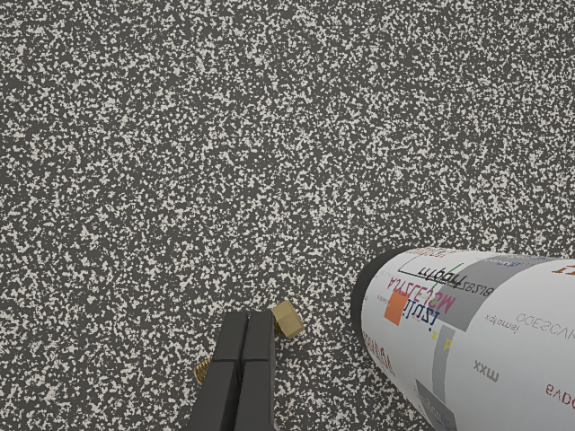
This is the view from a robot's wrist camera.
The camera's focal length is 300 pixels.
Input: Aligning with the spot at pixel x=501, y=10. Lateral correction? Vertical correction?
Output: Move 11.8 cm right and 12.5 cm up to align with the spot at pixel x=501, y=10.
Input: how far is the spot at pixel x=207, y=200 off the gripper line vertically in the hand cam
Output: You need 4.3 cm up.
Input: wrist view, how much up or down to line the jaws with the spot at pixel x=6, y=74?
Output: A correction of 9.3 cm up.
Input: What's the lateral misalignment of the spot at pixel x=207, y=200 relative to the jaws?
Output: Close to 2.2 cm left.
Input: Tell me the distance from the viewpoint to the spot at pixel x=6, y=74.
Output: Looks like 12.5 cm.
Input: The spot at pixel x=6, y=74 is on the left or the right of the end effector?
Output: For the spot at pixel x=6, y=74, it's left.
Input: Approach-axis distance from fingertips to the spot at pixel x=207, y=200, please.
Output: Estimated 3.5 cm.
